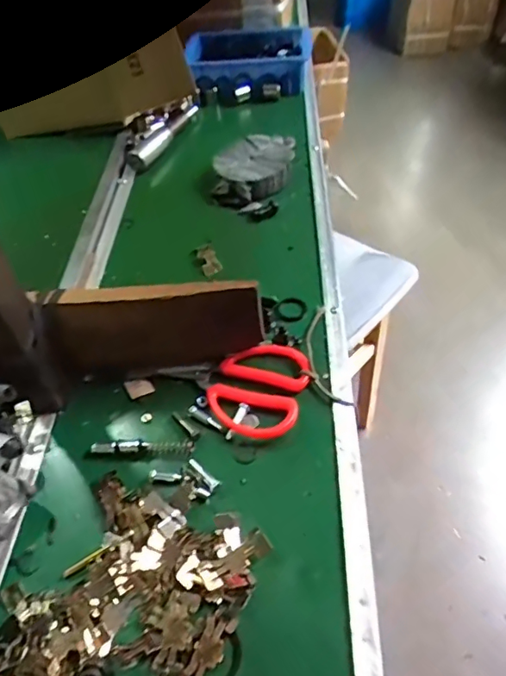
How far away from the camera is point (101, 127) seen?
2.701 feet

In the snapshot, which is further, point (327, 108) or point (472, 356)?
point (327, 108)

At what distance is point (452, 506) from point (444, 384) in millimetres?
318

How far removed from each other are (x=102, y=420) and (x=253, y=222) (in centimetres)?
32.3

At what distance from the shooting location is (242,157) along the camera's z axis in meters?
0.697

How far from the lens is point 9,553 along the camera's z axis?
0.397m

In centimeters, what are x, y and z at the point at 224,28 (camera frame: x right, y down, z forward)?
(-5.0, -54.5, 92.1)

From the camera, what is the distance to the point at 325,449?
1.408 ft

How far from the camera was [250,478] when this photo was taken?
0.424 m

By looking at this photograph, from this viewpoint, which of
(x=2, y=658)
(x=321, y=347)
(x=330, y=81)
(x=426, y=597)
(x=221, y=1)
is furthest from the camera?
(x=330, y=81)

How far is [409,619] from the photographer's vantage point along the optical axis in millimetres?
1026

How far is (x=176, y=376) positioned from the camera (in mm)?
489

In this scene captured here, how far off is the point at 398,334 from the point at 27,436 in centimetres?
128.8

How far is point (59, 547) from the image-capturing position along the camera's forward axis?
39.7cm

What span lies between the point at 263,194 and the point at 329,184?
54.94 inches

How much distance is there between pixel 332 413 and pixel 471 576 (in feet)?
2.693

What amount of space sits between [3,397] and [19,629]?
0.188 metres

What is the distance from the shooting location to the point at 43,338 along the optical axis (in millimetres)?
438

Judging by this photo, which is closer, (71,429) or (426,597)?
(71,429)

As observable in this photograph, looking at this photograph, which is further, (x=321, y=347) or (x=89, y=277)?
(x=89, y=277)

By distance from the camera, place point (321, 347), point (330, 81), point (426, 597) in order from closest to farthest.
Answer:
point (321, 347)
point (426, 597)
point (330, 81)

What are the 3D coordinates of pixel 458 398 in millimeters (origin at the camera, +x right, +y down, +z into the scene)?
(513, 152, 1305)

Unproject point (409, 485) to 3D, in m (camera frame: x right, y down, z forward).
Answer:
(0.348, 0.328, 1.165)
